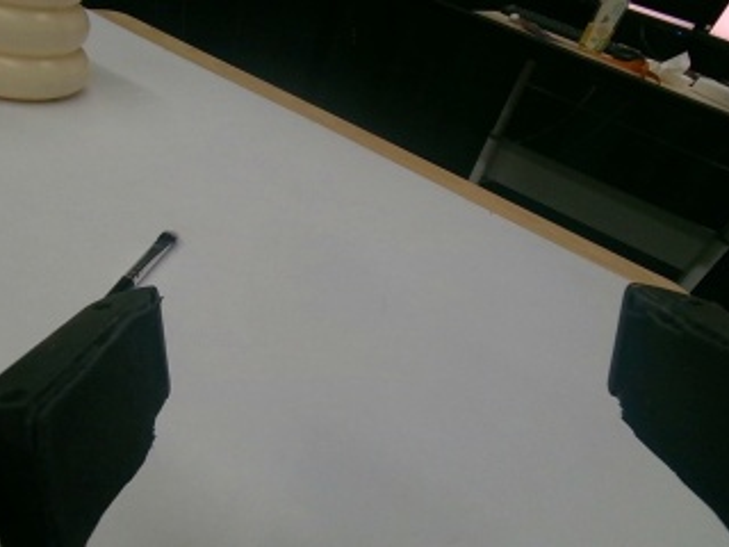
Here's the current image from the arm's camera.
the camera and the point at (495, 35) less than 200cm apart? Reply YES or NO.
YES.

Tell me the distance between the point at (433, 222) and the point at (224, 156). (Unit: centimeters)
About 17.6cm.

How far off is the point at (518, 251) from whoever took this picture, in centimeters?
About 41.0cm.

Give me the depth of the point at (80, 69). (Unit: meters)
About 0.377m.

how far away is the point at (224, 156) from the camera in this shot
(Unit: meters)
About 0.386m.

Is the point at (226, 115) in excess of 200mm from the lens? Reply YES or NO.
YES.

